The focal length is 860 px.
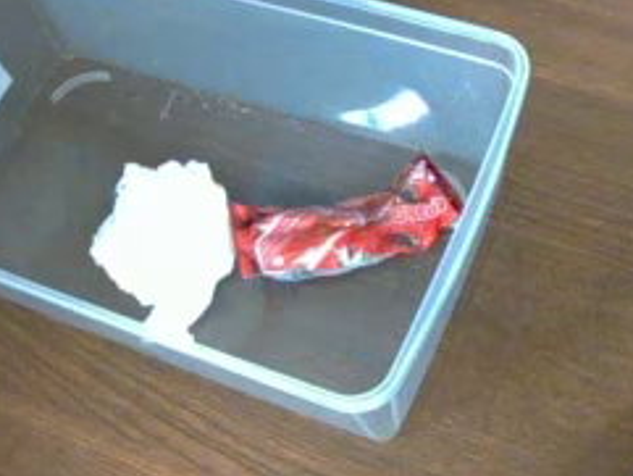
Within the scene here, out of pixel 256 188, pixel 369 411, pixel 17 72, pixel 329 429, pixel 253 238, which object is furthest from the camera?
pixel 17 72

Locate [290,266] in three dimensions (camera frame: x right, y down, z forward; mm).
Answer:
(-13, 15, 438)

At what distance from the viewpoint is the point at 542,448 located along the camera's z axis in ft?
1.287

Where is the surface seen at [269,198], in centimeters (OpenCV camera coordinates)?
(-2.5, -2.1, 48.2)

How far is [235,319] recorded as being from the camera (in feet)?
1.481

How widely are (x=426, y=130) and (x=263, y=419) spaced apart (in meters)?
0.175

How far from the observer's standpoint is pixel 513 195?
46.0 cm

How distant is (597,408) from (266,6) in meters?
0.257

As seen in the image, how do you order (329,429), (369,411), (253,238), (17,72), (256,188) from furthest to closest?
(17,72), (256,188), (253,238), (329,429), (369,411)

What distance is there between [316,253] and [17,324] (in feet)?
0.575

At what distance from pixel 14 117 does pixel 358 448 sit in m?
0.296

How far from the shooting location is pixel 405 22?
1.337 ft

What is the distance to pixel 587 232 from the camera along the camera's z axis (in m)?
0.442

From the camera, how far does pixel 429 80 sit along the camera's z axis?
1.403 feet

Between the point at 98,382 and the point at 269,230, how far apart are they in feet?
0.396

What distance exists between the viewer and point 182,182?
0.456 metres

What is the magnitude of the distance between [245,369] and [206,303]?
0.099 metres

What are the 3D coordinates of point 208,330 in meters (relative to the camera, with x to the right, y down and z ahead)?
(-0.056, 0.049, 0.452)

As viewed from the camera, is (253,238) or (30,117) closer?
(253,238)

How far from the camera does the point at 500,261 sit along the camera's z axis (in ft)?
1.454

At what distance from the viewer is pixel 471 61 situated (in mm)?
399

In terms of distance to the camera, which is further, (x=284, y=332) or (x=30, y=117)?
(x=30, y=117)

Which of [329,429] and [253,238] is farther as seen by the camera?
[253,238]
